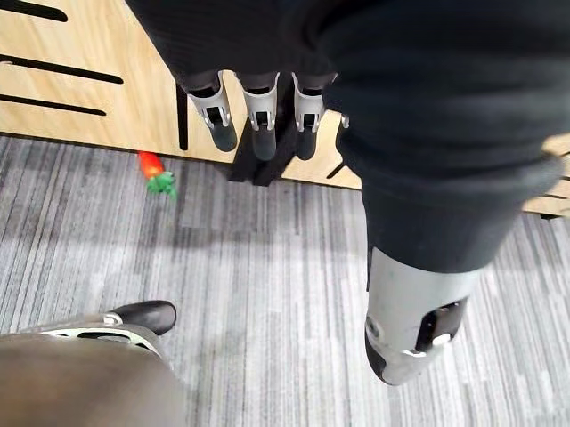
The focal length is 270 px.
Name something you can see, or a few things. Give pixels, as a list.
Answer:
- wooden stand (90, 99)

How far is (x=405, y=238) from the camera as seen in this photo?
2.46 inches

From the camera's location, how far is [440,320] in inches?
2.74

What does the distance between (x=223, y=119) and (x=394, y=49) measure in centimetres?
10.4

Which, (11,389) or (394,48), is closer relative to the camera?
(394,48)

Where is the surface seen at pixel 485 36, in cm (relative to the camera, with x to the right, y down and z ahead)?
(2.6, -2.4, 3.5)

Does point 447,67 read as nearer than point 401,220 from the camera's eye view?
Yes

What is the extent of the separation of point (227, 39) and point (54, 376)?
0.165 meters

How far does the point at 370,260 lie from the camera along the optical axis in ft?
0.259

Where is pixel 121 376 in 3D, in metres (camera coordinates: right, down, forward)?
(-0.093, 0.085, 0.145)

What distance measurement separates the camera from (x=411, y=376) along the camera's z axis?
0.281 feet

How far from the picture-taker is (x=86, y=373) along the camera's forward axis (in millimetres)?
135

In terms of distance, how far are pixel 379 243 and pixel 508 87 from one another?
0.042 m

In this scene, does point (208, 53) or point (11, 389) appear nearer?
point (208, 53)

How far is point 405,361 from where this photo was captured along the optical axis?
0.268 feet

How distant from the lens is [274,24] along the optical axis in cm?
5.2

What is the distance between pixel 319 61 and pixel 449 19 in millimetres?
35

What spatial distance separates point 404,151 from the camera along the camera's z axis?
0.050 metres
